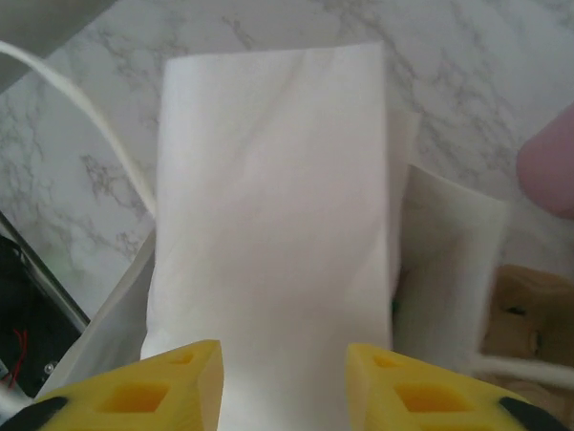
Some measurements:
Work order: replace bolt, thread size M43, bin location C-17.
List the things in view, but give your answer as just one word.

Napkin

What's the distance to the point at <270, 311> from the camera position? Round it.

Approximately 12 centimetres.

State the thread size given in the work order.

M43

Say which is nearer to the lens: the point at <535, 249> or the point at <565, 407>.

The point at <565, 407> sits closer.

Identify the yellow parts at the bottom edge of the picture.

They are the fingers of a gripper.

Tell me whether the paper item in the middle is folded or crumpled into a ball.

Folded

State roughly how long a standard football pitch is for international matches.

It is roughly 100 to 110 metres long.

